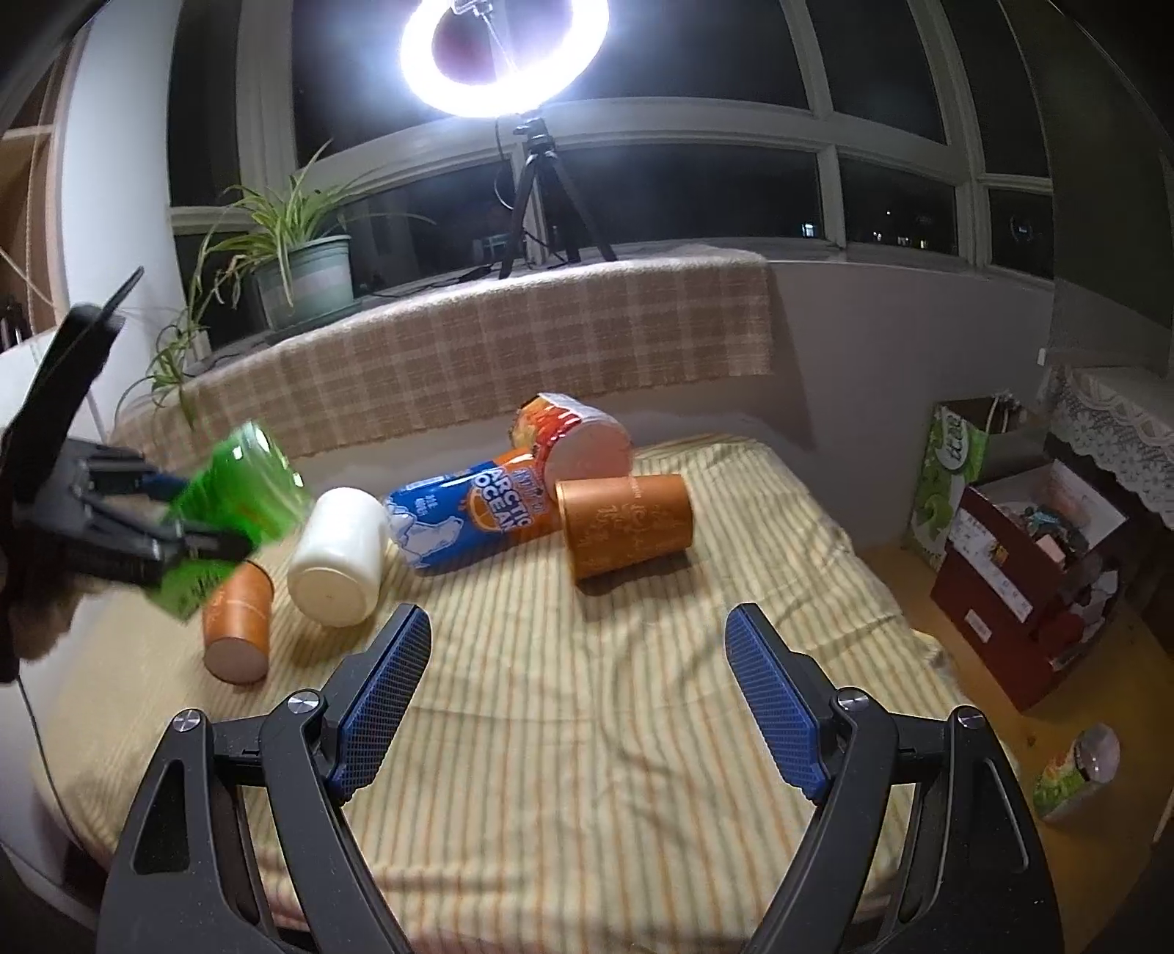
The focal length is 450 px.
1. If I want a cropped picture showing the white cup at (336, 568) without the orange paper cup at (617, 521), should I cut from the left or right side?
Right.
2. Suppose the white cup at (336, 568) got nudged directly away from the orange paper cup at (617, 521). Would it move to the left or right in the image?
Left.
